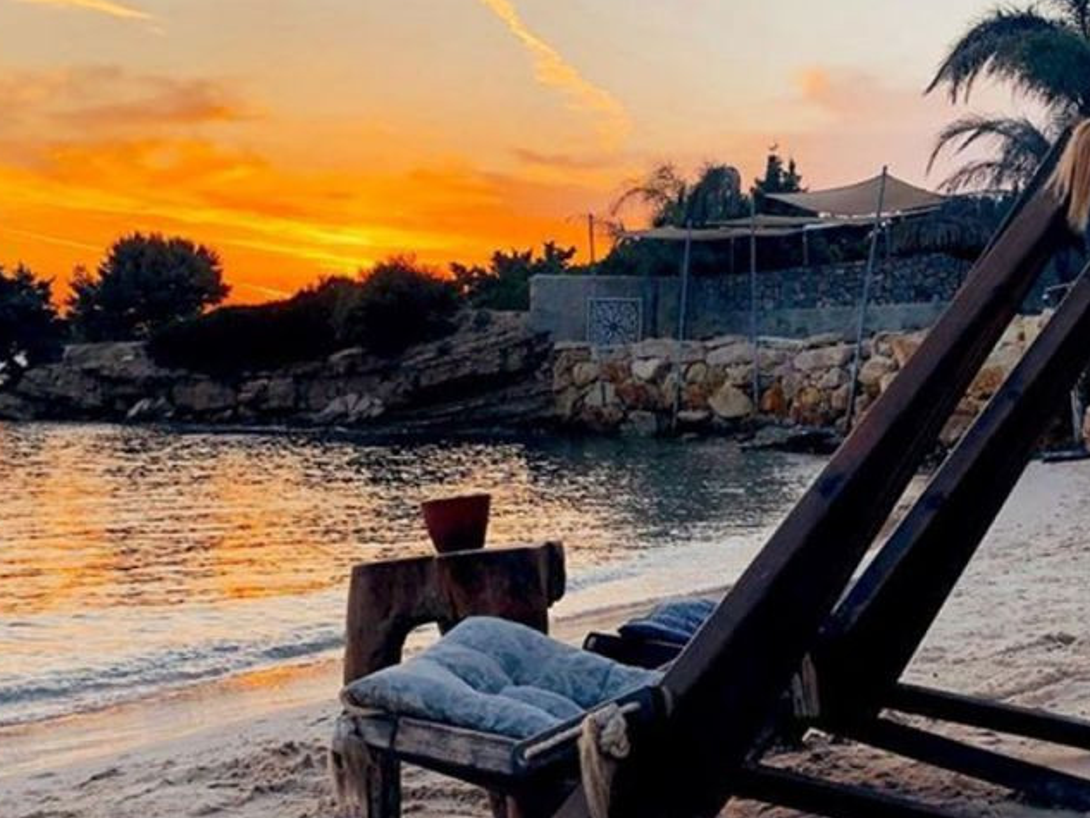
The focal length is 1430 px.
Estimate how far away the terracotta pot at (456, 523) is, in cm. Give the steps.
Edges: (420, 511), (491, 511)
True span ~ 22.4 cm
Apparent span = 491 - 420 = 71 px
Depth = focal length * true span / apparent span = 1430 * 22.4 / 71 = 451.2 cm
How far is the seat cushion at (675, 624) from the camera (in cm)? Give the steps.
Edges: (618, 629), (718, 601)
True span ~ 30.3 cm
Apparent span = sqrt((718 - 618)**2 + (629 - 601)**2) = 104 px
Depth = focal length * true span / apparent span = 1430 * 30.3 / 104 = 416.6 cm
